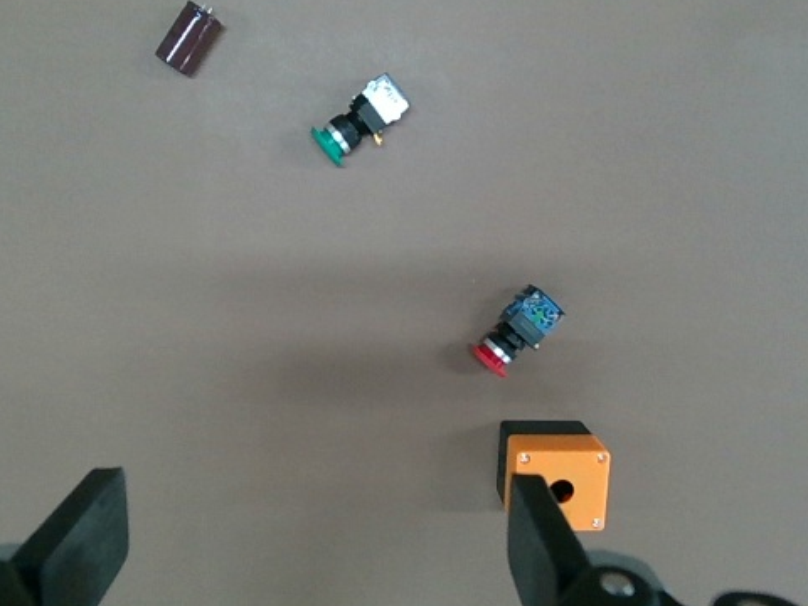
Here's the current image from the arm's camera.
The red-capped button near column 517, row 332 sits 0.546 m from the camera.
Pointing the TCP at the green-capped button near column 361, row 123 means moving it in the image up.
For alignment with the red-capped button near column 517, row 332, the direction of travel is right.
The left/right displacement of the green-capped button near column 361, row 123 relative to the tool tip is 0.010 m to the right.
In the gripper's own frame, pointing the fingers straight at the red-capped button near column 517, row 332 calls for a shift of 0.141 m to the right and 0.053 m down.
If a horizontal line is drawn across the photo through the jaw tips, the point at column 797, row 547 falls below it.
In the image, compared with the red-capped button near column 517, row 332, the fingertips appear lower.
